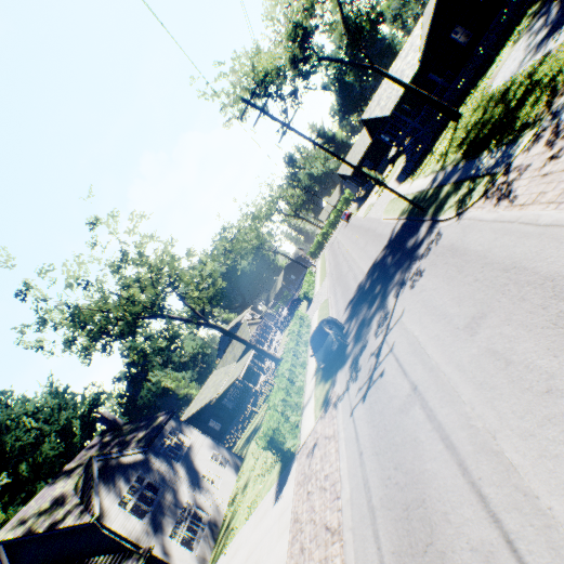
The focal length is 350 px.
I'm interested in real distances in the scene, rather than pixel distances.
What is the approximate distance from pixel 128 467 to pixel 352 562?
18.9 metres

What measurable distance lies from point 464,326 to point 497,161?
8.26 m

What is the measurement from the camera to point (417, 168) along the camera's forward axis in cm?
2902

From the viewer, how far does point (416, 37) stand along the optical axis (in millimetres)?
34765

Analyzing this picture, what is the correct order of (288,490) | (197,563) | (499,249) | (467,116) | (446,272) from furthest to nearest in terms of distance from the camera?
1. (467,116)
2. (197,563)
3. (288,490)
4. (446,272)
5. (499,249)

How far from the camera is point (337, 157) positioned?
20.0m

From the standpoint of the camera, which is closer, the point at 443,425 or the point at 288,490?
the point at 443,425

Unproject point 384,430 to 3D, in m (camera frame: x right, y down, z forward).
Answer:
(2.99, 4.36, 9.97)

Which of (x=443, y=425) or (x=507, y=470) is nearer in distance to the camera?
(x=507, y=470)

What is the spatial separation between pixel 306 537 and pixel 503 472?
7217 mm

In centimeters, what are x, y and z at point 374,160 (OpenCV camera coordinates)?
(1560, -2042, 6080)

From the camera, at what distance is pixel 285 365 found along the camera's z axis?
23252 mm

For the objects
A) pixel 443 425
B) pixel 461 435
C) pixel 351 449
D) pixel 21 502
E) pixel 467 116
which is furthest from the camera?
pixel 21 502

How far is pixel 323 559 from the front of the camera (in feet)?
28.9

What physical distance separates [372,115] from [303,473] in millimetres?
33653

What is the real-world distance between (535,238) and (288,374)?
53.7 feet

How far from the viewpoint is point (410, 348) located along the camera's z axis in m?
11.6

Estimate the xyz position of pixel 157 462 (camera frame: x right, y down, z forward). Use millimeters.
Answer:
(-8627, 12562, 23050)

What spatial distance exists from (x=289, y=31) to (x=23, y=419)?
56451 millimetres

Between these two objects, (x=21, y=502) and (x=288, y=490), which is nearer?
(x=288, y=490)

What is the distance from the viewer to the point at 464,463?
656 centimetres

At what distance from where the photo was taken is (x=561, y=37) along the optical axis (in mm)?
16092

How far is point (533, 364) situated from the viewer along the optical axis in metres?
6.53
